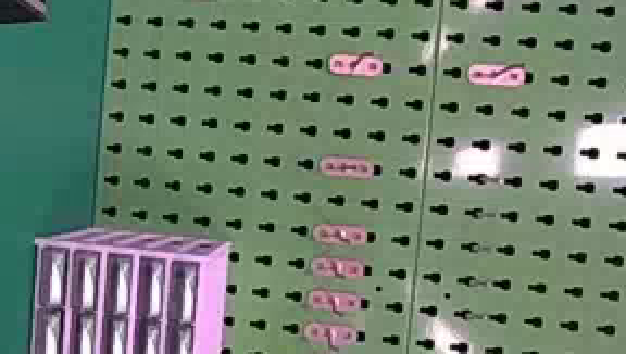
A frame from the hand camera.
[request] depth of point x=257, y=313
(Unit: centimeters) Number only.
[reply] 70
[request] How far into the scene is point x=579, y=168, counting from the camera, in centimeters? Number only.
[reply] 70
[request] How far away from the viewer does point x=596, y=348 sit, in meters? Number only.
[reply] 0.70
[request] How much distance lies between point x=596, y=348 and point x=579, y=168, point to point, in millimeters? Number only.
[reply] 258
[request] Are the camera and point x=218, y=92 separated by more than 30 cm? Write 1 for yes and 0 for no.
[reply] 1
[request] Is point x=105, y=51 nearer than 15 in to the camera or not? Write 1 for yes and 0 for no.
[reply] 0
